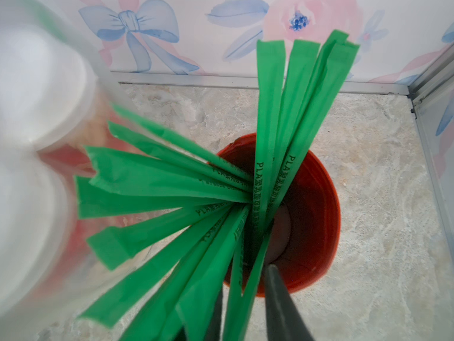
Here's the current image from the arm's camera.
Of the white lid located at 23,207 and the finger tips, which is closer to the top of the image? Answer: The white lid located at 23,207 is nearer the top of the image than the finger tips.
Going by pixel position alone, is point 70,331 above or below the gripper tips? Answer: In the shot, point 70,331 is below the gripper tips.
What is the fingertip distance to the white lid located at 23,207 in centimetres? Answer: Distance is 12.9 centimetres.
